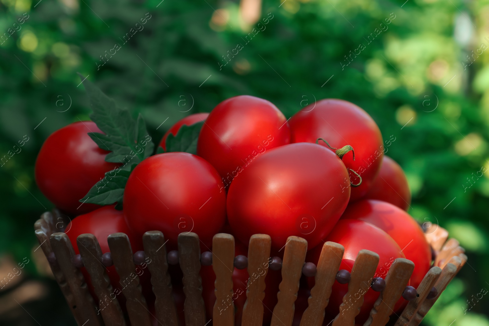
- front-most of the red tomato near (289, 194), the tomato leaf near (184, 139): the red tomato
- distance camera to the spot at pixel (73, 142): 35.0 cm
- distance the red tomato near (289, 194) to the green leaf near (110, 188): 11.0 cm
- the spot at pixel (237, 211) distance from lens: 30.1 cm
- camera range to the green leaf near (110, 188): 32.3 cm
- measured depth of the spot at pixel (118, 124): 34.5 cm
